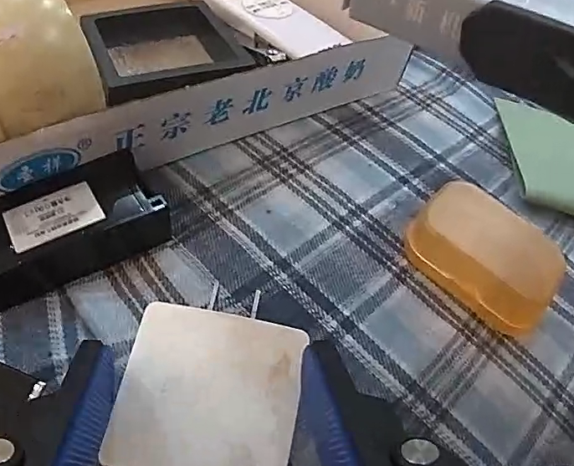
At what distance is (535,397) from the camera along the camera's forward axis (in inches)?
6.19

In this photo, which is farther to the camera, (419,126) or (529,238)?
(419,126)

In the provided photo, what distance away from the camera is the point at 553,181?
0.23 m

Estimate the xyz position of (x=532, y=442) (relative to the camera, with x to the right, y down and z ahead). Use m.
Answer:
(0.083, 0.068, 0.146)

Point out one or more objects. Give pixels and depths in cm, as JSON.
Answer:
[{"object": "cardboard box", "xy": [176, 129], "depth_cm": 18.5}, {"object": "white label", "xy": [61, 225], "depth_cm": 15.0}, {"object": "white square box", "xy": [209, 409], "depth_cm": 11.8}, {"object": "black tray", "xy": [163, 49], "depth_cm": 24.6}, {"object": "white remote", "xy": [259, 3], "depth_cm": 26.6}, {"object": "orange soap case", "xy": [485, 254], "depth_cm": 17.2}]

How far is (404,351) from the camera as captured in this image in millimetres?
163

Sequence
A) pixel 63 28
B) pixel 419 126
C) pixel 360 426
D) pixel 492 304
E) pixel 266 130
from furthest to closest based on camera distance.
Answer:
1. pixel 419 126
2. pixel 266 130
3. pixel 492 304
4. pixel 63 28
5. pixel 360 426

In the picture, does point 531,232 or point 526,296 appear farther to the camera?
point 531,232

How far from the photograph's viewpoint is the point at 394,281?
18.2 centimetres

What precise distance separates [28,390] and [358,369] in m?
0.10

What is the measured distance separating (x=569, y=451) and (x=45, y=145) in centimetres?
20.4

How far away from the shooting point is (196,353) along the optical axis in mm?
127

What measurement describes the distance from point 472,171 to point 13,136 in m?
0.20

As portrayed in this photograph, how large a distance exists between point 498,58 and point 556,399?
4.83 inches

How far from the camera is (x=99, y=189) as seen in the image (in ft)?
0.53

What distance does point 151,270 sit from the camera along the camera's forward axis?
0.17m

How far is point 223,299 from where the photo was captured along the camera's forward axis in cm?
16.5

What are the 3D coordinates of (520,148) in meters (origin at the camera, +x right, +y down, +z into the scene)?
(0.122, -0.042, 0.245)
